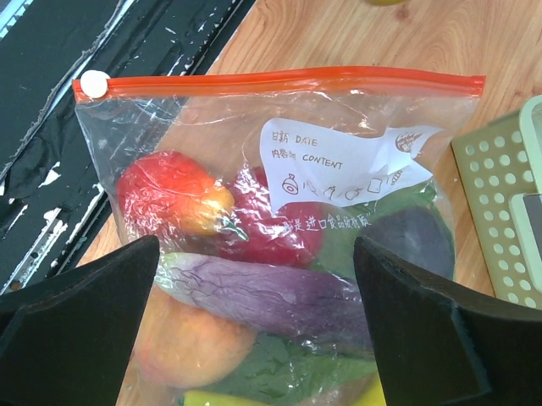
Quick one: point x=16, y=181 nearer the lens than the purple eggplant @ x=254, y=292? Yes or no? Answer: no
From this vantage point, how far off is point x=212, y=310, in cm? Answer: 17.2 centimeters
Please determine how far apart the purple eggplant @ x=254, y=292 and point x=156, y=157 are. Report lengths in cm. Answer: 9.5 centimeters
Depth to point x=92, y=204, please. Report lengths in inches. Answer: 9.5 inches
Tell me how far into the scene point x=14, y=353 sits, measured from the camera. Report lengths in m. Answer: 0.066 meters
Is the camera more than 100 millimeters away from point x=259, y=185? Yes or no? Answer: yes
